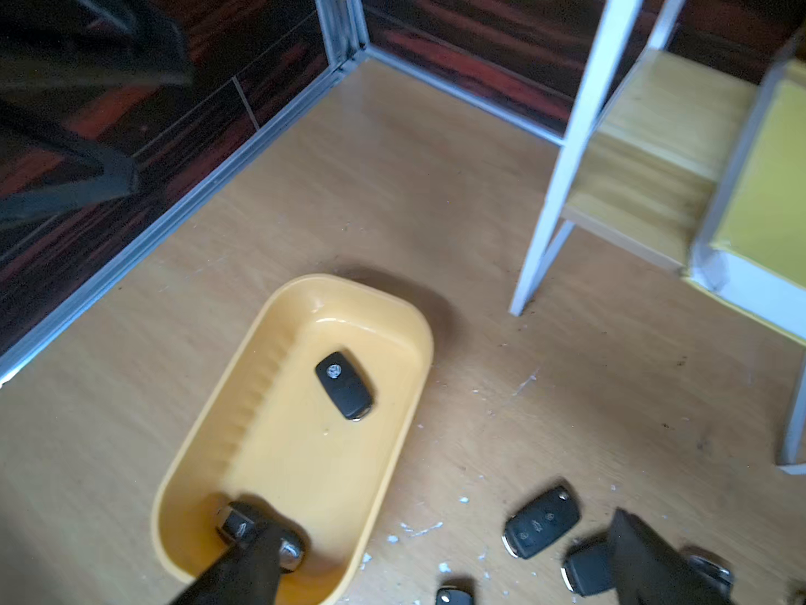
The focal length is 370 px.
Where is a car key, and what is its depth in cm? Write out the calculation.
Position in the image: (345, 384)
Edges: (324, 357), (365, 415)
Span in pixels = √((365 − 324)² + (415 − 357)²) = 71 px
Real span ≈ 7.0 cm
Depth = focal length × real span ÷ span in pixels = 370 × 7.0 ÷ 71 = 36.5 cm
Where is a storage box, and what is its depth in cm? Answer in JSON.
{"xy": [244, 411], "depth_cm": 35.5}
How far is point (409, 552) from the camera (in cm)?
32.4
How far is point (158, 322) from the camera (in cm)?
41.4
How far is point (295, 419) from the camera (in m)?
0.371
